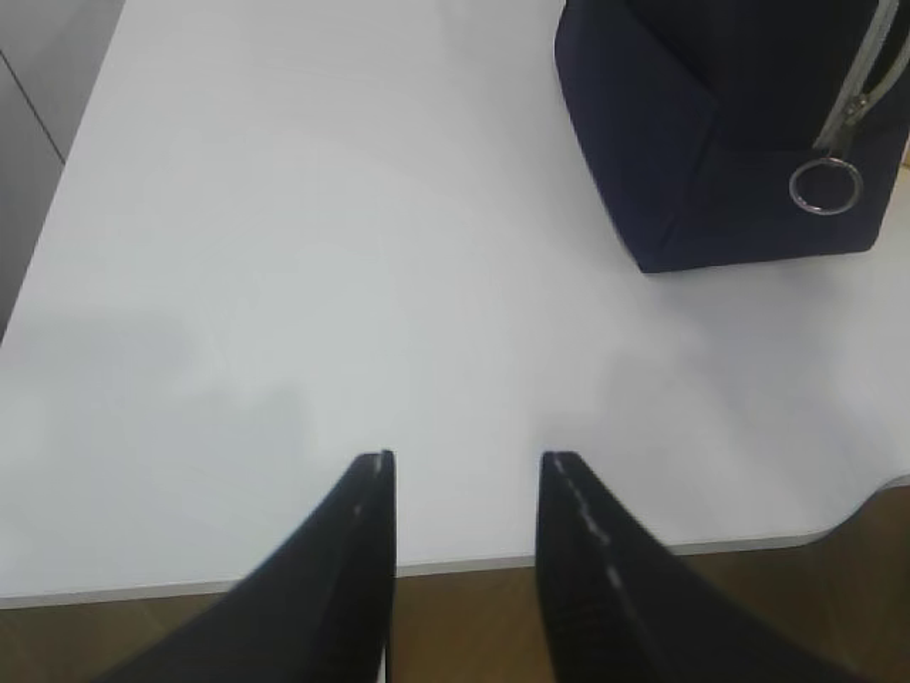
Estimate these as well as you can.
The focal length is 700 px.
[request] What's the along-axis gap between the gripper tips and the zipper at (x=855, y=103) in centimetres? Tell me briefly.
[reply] About 22.7 centimetres, forward only.
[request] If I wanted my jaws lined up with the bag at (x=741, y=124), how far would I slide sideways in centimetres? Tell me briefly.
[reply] Just about 12.6 centimetres to the right.
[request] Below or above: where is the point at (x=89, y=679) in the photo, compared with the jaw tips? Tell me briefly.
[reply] In the photo, the point at (x=89, y=679) is below the jaw tips.
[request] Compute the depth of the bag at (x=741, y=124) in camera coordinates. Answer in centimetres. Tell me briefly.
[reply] Estimated at 32.1 centimetres.
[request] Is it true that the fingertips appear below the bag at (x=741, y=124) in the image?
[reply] Yes.
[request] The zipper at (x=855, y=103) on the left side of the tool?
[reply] no
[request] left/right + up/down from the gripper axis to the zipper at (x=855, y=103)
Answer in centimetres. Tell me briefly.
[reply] Shift 17.4 centimetres to the right and 4.9 centimetres up.
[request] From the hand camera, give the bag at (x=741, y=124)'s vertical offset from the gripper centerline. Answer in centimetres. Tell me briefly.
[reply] Should be 4.0 centimetres up.
